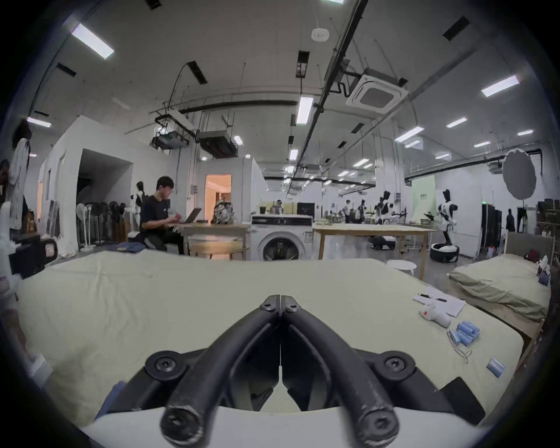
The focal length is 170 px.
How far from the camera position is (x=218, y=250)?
173.5 centimetres

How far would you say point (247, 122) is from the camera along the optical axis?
6524 millimetres

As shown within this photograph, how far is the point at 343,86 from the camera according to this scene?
2665mm

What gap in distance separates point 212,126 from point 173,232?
6238 millimetres

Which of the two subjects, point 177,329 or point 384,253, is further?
point 384,253

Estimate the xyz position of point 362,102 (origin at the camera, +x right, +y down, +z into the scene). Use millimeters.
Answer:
(1702, -2519, 2556)

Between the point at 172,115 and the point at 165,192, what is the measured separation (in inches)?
123.35

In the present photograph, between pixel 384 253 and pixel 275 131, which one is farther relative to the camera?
pixel 275 131

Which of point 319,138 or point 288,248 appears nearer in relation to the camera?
point 288,248

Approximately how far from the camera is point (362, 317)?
1.388 feet

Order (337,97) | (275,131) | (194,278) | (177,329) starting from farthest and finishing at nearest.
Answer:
(275,131)
(337,97)
(194,278)
(177,329)

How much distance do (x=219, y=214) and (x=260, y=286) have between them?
1.270 meters

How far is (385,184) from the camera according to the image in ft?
18.164

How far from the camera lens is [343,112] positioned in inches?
213.63

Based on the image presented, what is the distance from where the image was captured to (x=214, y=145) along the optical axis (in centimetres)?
510.7

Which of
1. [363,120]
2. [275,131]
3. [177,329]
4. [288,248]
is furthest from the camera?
[275,131]

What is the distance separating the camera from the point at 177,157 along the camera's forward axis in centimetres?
540.6

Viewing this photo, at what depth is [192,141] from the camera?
5434 mm

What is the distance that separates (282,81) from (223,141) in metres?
2.760

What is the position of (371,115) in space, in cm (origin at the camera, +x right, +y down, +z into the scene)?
(382.3, -450.5, 526.3)

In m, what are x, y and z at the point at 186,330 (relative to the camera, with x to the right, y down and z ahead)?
(-0.249, 0.284, 0.339)

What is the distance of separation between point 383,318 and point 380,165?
7.068 metres

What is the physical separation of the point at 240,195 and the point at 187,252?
4812mm
